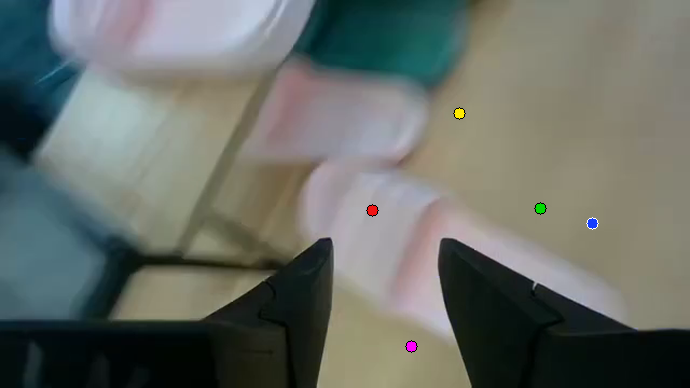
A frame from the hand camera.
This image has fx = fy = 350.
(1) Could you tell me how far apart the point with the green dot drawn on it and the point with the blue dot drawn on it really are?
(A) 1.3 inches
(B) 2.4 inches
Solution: (A) 1.3 inches
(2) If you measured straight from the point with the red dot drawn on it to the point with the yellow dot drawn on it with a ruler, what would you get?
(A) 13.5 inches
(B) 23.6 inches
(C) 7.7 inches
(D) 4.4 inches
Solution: (D) 4.4 inches
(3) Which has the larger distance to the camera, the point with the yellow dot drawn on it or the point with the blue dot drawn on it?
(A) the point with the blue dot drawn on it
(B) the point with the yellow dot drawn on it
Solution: (B) the point with the yellow dot drawn on it
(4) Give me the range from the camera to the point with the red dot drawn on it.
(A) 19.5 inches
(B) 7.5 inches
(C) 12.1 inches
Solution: (C) 12.1 inches
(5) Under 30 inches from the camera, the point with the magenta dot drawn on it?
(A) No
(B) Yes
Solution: (B) Yes
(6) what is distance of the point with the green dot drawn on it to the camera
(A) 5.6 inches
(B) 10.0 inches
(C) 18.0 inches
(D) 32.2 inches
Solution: (B) 10.0 inches
